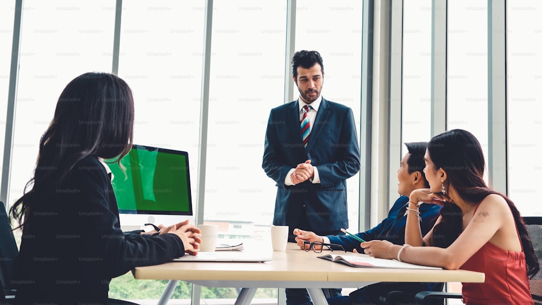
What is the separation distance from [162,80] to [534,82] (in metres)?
2.71

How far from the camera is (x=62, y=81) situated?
3.74 metres

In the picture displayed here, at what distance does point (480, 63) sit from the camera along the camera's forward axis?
2854mm

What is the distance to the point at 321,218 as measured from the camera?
2787 millimetres

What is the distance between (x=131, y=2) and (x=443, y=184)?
3.17m

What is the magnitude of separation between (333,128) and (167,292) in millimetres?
1450

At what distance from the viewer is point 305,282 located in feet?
4.07

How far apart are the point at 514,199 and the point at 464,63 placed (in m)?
1.03

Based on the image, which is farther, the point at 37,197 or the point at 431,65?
the point at 431,65

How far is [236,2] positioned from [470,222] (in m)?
3.20

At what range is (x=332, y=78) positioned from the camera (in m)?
4.13

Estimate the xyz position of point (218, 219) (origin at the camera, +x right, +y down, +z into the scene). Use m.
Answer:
(-0.44, 0.57, 3.86)

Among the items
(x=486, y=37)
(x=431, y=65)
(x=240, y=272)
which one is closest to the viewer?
(x=240, y=272)

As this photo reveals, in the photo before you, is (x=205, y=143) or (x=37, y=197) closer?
(x=37, y=197)

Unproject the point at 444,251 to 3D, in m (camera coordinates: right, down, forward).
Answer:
(0.53, 0.31, 1.40)

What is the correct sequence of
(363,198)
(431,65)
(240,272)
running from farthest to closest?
(363,198) → (431,65) → (240,272)

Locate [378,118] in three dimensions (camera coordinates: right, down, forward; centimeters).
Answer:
(93, -30, 397)

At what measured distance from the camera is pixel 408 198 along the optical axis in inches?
83.5

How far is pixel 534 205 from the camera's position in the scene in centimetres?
244

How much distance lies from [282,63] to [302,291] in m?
2.16

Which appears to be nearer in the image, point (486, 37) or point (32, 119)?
point (486, 37)

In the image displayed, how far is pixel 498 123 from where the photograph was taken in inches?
102

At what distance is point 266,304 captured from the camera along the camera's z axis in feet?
12.7
